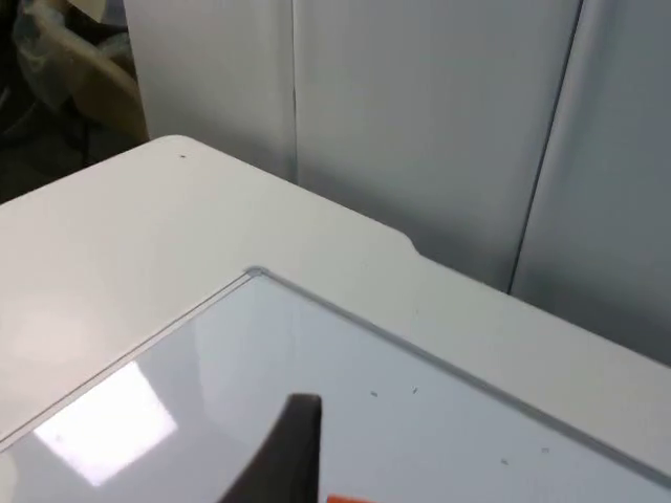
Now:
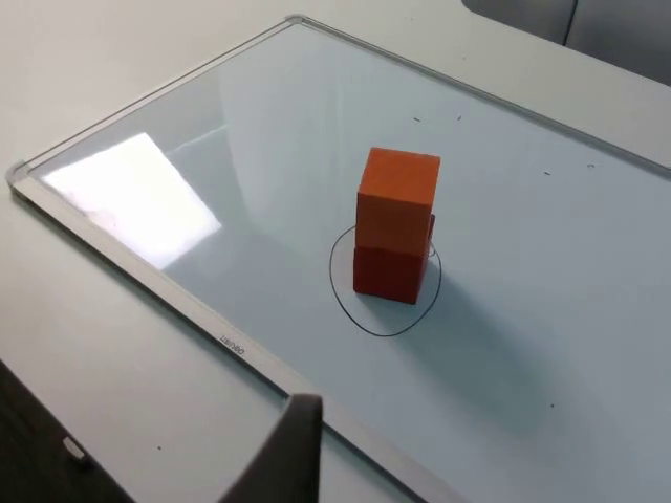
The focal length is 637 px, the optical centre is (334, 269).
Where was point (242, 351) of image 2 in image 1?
out of view
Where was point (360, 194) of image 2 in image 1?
out of view
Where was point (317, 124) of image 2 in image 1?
[276, 401]
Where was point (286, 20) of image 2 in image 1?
[245, 273]
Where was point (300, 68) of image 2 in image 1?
[260, 330]
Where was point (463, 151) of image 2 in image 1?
[421, 434]
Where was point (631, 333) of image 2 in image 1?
out of view
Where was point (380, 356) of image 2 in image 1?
out of view
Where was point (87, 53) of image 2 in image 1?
[47, 315]
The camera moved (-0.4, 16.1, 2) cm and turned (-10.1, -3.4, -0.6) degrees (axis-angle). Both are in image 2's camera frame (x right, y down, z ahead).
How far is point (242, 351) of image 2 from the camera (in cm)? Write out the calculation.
Match in image 1: out of view, so can't triangulate
Depth by eye ≈ 45.0 cm
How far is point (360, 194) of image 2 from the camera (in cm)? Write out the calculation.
Match in image 1: out of view, so can't triangulate
Depth by eye ≈ 41.3 cm
